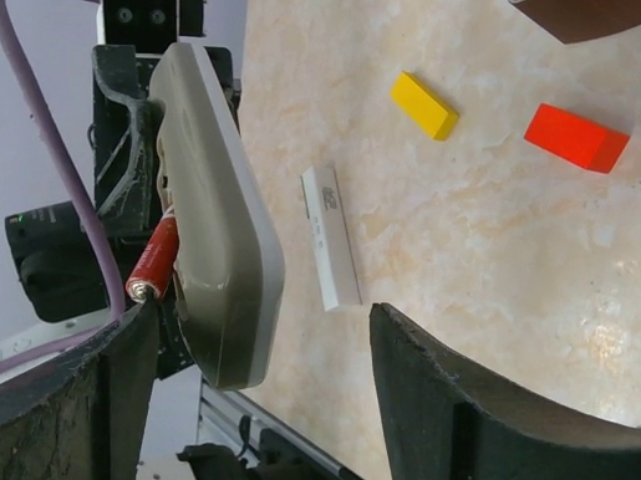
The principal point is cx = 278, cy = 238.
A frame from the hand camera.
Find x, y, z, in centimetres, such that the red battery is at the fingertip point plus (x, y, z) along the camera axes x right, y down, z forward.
[-3.0, -1.5, -0.1]
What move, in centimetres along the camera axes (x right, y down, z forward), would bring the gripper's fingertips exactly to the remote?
[-1.0, -2.4, -2.4]
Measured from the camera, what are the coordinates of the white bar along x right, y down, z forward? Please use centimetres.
[5.4, -0.2, 54.2]
